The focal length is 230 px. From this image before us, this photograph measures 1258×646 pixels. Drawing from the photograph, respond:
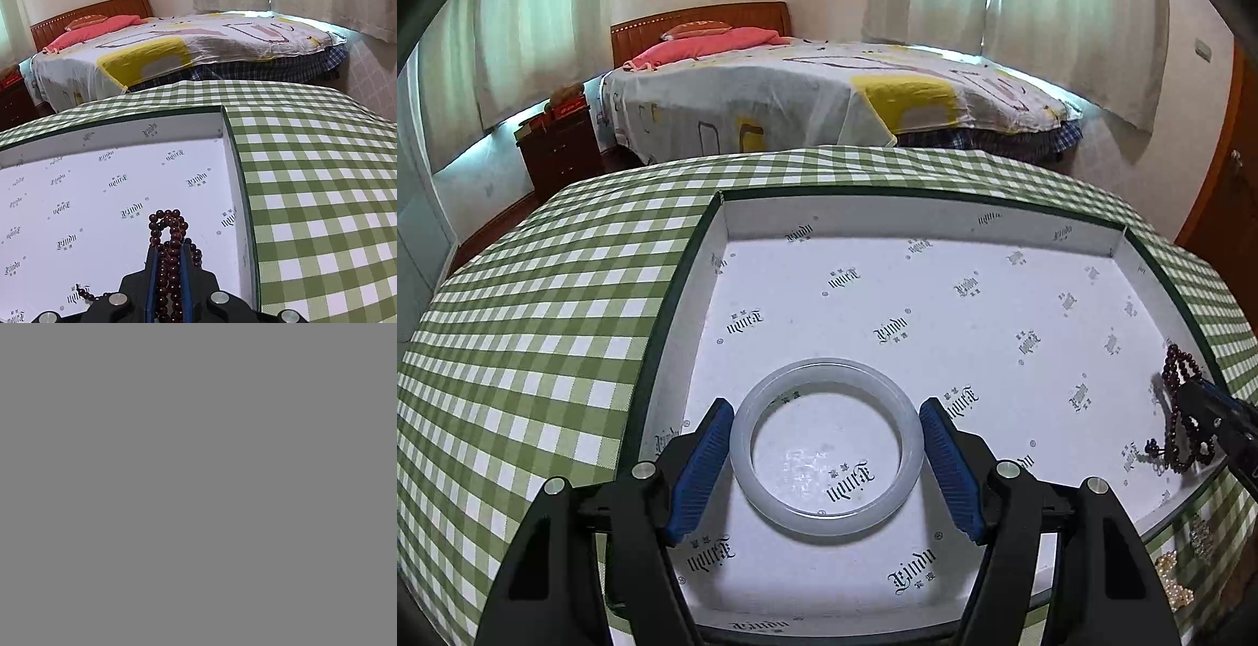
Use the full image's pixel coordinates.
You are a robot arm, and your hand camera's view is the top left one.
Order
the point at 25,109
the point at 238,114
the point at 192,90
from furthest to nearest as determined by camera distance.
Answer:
the point at 25,109, the point at 192,90, the point at 238,114

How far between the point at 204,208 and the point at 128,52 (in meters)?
0.41

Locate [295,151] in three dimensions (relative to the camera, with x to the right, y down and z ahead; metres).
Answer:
(0.098, -0.013, 0.219)

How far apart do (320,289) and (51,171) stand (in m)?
0.28

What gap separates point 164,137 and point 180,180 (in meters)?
0.07

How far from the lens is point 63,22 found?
5.702 feet

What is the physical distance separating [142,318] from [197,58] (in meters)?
0.56

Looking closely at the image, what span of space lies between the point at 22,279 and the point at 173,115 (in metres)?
0.20

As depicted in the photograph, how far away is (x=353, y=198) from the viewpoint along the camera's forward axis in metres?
0.17

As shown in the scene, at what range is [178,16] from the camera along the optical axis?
211.4cm

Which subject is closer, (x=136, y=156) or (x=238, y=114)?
(x=136, y=156)

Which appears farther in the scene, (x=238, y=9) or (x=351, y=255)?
(x=238, y=9)

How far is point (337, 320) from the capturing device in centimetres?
9.3

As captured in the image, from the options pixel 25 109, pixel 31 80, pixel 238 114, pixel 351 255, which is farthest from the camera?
pixel 31 80

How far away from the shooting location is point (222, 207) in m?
0.17

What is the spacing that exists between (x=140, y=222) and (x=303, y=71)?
3.374 ft

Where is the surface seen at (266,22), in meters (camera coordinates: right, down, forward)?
(0.375, -0.739, 1.004)

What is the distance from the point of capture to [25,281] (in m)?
0.12

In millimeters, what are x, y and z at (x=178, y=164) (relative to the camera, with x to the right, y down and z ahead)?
(-19, 2, 210)

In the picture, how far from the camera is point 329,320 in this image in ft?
0.31

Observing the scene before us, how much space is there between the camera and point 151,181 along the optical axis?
0.20 m

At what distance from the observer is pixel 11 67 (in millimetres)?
1421

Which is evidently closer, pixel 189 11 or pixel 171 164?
pixel 171 164
